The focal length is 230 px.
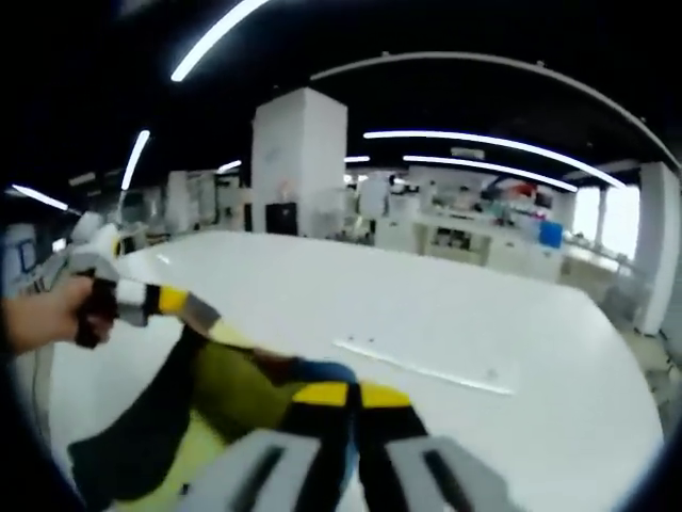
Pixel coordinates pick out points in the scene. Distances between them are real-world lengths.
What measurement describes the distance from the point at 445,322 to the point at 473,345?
0.082 meters

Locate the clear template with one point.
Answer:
[426, 368]

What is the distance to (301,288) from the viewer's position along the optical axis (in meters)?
0.558

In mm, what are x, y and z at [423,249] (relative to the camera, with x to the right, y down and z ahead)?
(981, -371, 2799)

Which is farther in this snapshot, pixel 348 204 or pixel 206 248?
pixel 348 204

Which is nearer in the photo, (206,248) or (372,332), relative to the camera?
(372,332)

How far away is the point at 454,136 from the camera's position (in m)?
3.637

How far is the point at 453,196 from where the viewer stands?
205.64 inches

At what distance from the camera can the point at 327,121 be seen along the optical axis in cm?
256.4

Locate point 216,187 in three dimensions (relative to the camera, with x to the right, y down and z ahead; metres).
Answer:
(-3.620, -2.488, 5.038)

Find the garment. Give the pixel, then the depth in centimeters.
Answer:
(203, 400), 17.9 centimeters

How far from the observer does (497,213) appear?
4.548m

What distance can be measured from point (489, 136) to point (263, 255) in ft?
15.938

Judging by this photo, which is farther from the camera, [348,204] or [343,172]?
[343,172]

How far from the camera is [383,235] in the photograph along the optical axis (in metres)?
2.278

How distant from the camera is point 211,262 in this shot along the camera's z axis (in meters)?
0.760

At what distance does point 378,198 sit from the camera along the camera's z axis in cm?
224.1

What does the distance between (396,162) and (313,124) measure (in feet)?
14.231

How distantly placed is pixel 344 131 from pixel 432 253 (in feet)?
8.586

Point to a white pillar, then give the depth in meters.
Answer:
(298, 160), 2.403 meters

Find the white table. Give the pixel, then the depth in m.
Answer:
(458, 309), 0.454 m
